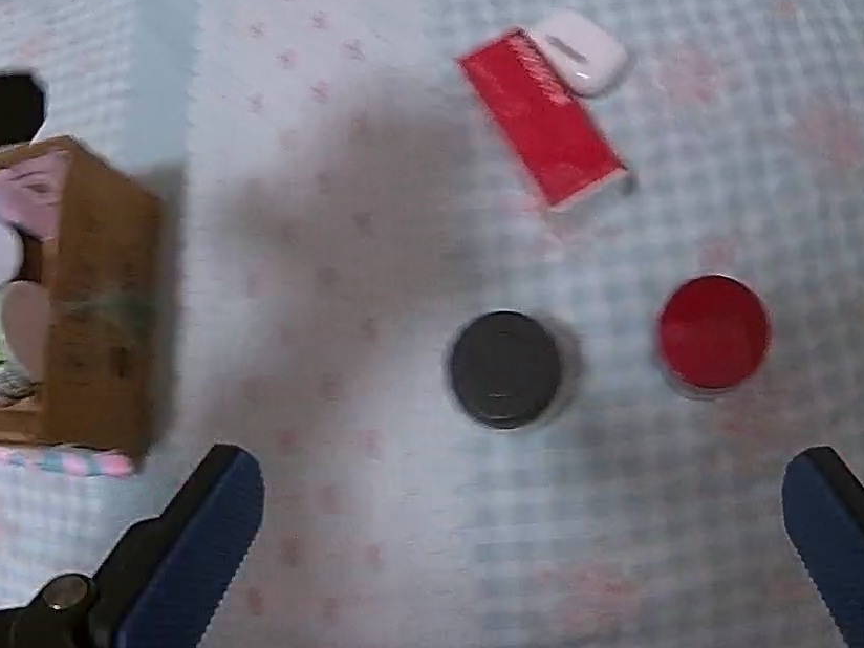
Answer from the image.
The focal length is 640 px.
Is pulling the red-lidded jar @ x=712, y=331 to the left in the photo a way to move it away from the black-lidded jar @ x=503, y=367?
no

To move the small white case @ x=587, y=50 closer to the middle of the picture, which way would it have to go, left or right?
left

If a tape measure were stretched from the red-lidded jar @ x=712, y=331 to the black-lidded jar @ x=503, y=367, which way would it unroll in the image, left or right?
left

